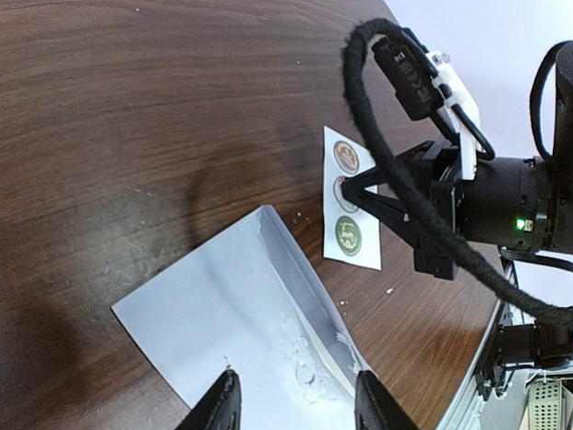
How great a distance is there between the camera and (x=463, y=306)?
0.34m

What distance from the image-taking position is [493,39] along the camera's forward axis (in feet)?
1.37

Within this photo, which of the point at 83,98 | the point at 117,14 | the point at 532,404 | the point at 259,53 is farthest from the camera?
the point at 532,404

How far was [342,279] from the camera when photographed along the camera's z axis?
8.89 inches

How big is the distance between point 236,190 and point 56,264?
0.11m

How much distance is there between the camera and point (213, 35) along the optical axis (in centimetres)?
21.3

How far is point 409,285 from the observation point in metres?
0.28

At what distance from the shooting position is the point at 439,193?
0.479 ft

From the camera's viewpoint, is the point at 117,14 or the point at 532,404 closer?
the point at 117,14

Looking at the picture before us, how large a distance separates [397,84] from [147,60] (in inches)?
6.19

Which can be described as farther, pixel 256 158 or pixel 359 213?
pixel 359 213

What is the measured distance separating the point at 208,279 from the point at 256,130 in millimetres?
108

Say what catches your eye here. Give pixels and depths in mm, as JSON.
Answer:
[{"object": "envelope", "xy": [227, 312], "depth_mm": 166}]

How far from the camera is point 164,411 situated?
0.423 ft

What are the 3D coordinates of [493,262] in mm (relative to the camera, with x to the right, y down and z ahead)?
(358, 80, 452)

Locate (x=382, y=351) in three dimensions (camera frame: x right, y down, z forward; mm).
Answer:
(79, 113, 232)

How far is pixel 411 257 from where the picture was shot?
29.0 centimetres

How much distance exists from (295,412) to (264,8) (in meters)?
0.34
